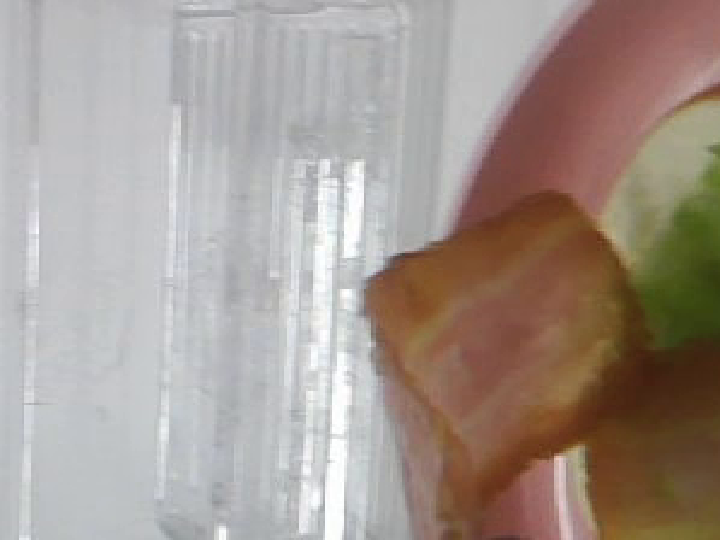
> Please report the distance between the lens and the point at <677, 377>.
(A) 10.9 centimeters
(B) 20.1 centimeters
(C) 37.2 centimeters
B
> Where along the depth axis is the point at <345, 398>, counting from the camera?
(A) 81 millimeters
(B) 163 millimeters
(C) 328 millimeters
C
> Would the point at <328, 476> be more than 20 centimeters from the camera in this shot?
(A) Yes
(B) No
A
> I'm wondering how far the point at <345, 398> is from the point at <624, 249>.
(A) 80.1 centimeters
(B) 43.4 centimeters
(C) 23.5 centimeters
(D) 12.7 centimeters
D
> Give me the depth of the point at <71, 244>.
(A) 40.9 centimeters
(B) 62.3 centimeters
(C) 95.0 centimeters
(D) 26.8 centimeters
A
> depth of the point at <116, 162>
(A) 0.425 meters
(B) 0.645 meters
A
